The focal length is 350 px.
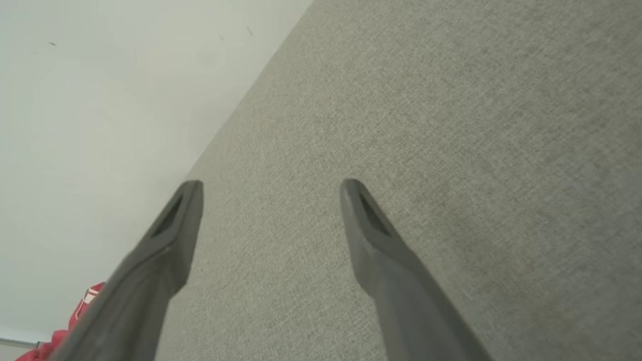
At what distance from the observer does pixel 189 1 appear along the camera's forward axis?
1.523ft

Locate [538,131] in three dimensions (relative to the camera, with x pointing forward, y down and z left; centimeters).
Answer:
(14.2, -1.9, -8.4)

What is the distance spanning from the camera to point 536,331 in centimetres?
12.7

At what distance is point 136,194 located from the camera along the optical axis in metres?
0.676

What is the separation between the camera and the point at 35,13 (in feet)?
1.389

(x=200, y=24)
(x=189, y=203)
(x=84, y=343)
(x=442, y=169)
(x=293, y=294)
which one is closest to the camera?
(x=84, y=343)

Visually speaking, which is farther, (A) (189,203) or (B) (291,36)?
(B) (291,36)

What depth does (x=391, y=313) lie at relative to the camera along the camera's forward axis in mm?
74

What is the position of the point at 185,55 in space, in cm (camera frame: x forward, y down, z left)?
(51.6, -19.7, 21.5)

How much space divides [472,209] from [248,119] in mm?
252

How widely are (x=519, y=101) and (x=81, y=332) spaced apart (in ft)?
0.545

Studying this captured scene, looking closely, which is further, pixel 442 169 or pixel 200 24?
pixel 200 24

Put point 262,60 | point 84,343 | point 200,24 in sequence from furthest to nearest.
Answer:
point 262,60 > point 200,24 > point 84,343

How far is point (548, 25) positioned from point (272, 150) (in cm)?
19.0

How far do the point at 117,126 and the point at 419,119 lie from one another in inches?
22.26

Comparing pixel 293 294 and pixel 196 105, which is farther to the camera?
pixel 196 105

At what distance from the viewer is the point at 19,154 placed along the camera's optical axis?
1.827 ft

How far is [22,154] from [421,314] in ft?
2.444

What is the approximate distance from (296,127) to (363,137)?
72 millimetres

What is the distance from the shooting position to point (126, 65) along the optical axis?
50.2cm

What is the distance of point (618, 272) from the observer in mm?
117

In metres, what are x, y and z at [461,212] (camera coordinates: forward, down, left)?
(0.153, 0.013, -0.058)

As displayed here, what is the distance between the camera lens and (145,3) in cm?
45.1
